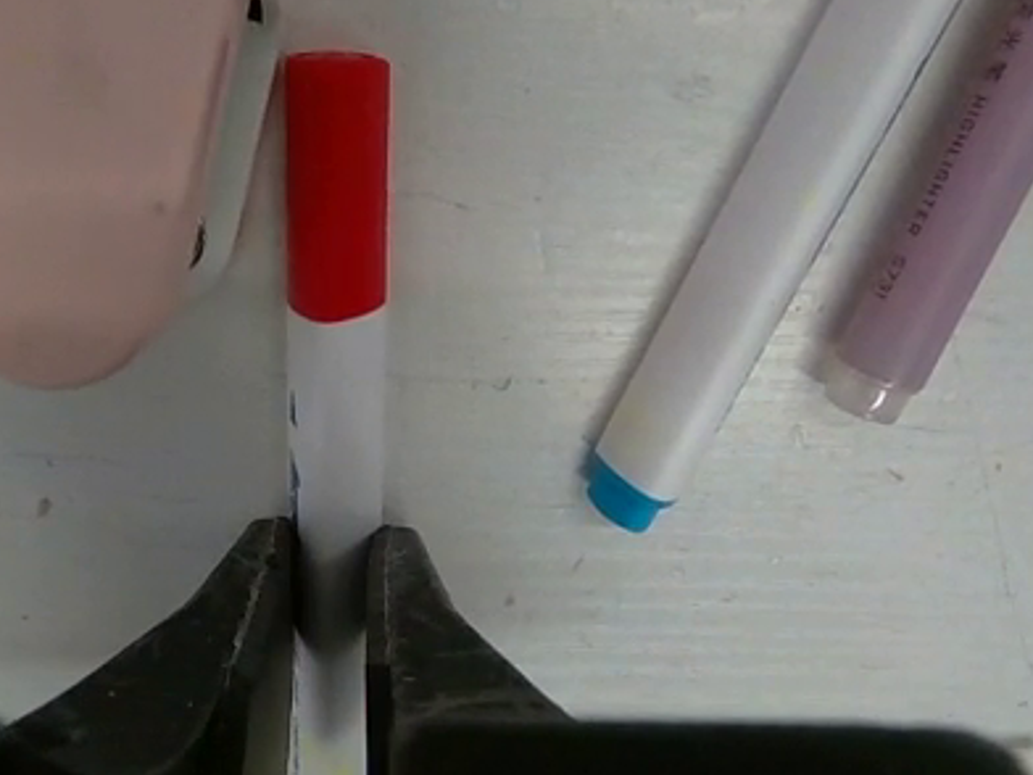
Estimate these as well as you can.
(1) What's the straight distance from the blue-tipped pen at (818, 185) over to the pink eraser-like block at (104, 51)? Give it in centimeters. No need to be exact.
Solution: about 8 centimeters
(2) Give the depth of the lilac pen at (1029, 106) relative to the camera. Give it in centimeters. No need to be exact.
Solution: about 12 centimeters
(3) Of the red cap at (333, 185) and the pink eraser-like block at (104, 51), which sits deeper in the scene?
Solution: the red cap
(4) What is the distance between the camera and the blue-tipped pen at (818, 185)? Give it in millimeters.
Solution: about 120 millimeters
